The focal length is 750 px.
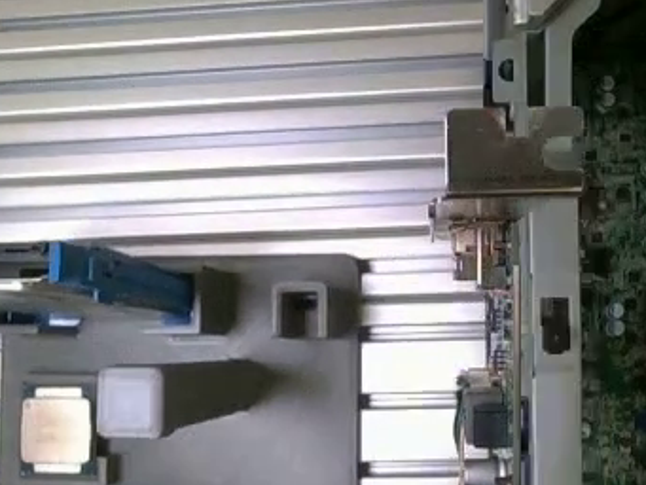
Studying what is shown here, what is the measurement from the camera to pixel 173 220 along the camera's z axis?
0.47 metres

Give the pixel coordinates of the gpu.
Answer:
[493, 415]

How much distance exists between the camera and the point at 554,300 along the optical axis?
251 mm

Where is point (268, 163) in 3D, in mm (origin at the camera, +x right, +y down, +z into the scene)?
(-32, -47, 466)

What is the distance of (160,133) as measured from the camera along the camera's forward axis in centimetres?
48.3

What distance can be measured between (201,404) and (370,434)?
0.386ft

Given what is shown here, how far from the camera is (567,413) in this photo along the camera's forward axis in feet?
0.80

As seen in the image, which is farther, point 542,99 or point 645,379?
point 645,379

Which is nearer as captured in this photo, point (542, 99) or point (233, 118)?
point (542, 99)

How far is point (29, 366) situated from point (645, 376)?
14.24 inches

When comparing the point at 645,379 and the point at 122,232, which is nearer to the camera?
the point at 645,379

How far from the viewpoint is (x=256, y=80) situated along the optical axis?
0.47 m

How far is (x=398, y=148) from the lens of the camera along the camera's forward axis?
0.45 meters

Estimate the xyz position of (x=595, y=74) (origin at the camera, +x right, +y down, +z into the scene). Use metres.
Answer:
(0.151, -0.093, 0.406)

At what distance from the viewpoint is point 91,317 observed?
1.515 ft

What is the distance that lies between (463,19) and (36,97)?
0.886 feet

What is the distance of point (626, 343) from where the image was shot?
383mm

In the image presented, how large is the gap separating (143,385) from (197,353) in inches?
5.71
